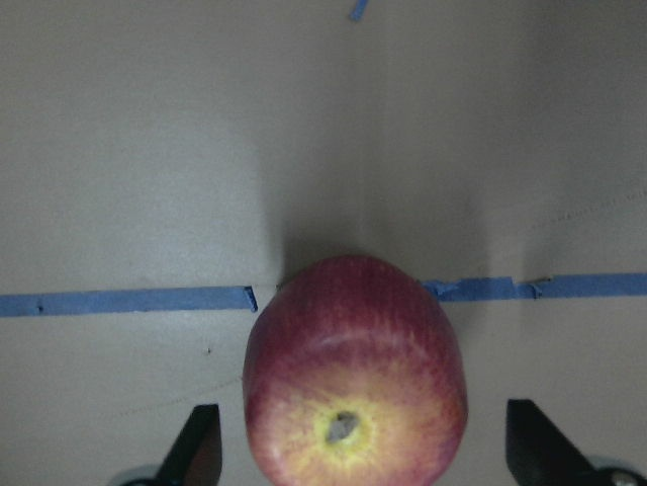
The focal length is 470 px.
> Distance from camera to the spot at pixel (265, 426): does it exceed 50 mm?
Yes
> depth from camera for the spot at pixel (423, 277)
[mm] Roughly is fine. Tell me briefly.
From the viewpoint of this photo, the spot at pixel (423, 277) is 185 mm away.
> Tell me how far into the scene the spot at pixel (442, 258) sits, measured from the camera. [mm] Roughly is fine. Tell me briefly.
From the lens, the spot at pixel (442, 258) is about 182 mm away.
